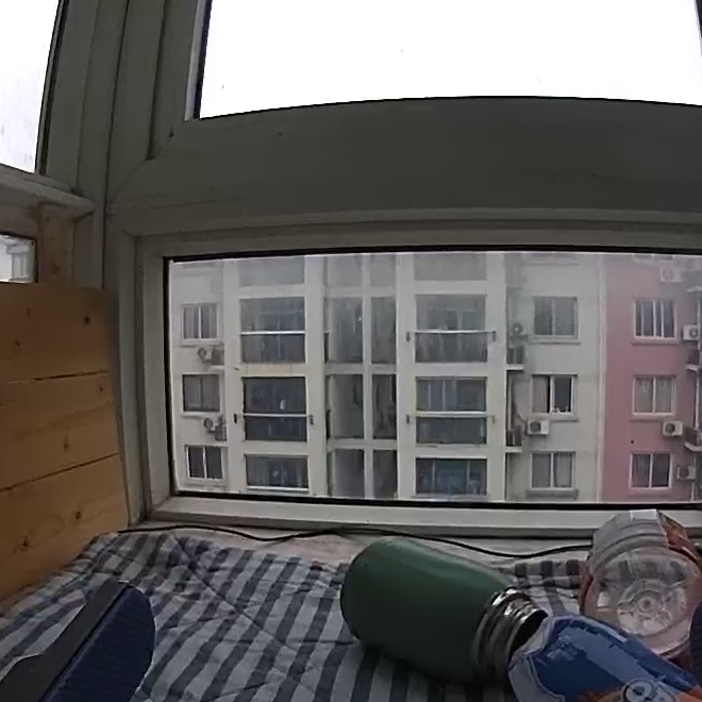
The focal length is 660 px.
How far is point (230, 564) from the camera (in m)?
0.545
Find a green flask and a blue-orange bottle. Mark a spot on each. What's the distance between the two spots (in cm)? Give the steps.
Green flask: at (452, 618), depth ≈ 36.6 cm
Blue-orange bottle: at (588, 685), depth ≈ 27.3 cm
Difference across the image ≈ 5.9 cm
Depth difference = 36.6 - 27.3 = 9.3 cm
Total distance = √(difference across the image² + depth difference²) = √(5.9² + 9.3²) = 11.0 cm
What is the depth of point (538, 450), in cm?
73.1
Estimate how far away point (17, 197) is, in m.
0.540
